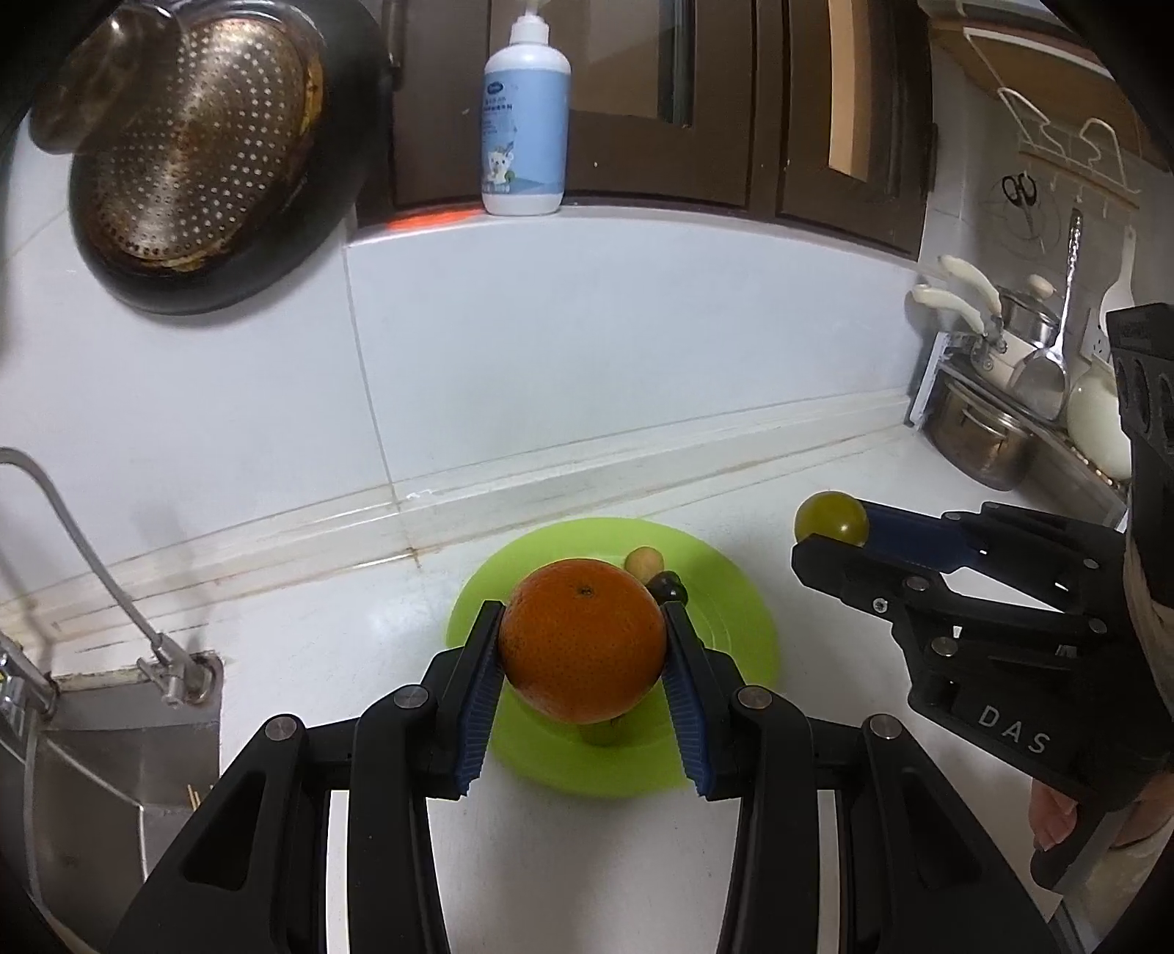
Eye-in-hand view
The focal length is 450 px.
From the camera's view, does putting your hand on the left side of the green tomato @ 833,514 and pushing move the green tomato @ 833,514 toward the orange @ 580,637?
no
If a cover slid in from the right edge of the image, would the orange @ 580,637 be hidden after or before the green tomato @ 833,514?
after
